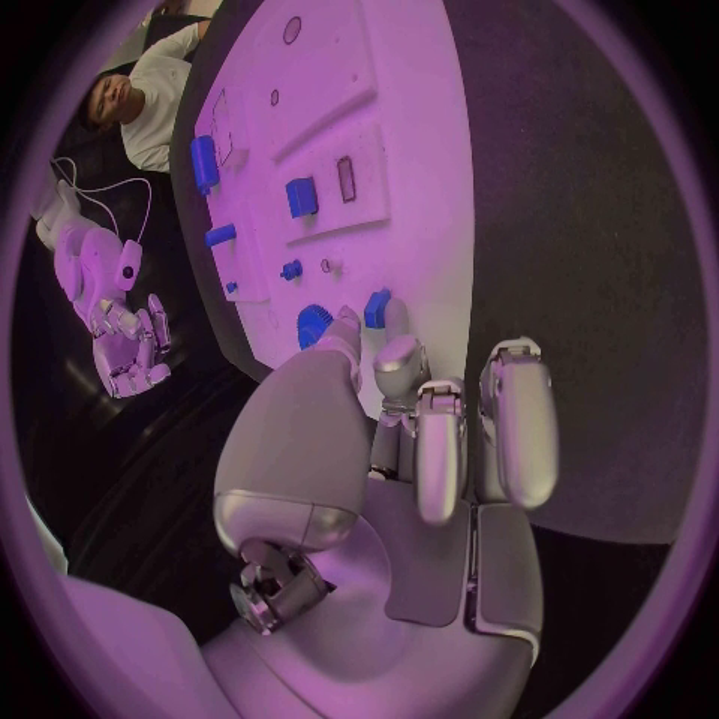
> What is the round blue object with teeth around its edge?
A gear
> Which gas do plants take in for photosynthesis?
Carbon dioxide
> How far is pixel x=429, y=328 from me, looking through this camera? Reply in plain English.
I'd say 142 mm.
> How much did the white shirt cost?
Can't tell from the photo
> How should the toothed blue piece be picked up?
Grip it gently on opposite sides of its rim and lift it straight up.
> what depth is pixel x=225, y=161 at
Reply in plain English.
Pixel x=225, y=161 sits about 151 mm away.
